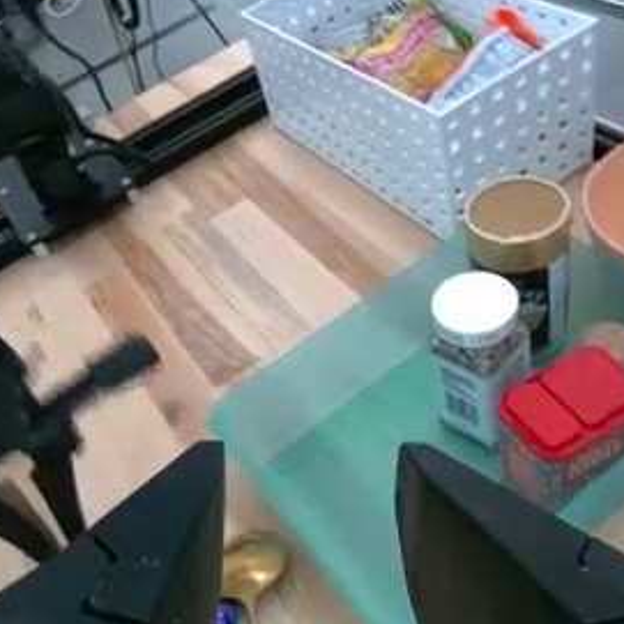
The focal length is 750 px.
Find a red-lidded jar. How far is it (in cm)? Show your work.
Position in the image: (572, 411)
Edge pixels: (530, 376), (607, 468)
Size in the image = sqrt((607 - 530)**2 + (468 - 376)**2) = 120 px
Physical size ~ 6.0 cm
Distance from the camera = focal length * physical size / size in the image = 750 * 6.0 / 120 = 37.5 cm
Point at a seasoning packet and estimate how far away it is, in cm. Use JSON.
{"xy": [408, 44], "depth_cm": 63.2}
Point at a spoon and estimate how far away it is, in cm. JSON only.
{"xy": [254, 562], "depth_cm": 44.6}
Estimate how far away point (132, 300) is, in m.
0.662
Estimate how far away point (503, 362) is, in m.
0.407
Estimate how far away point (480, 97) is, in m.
0.506
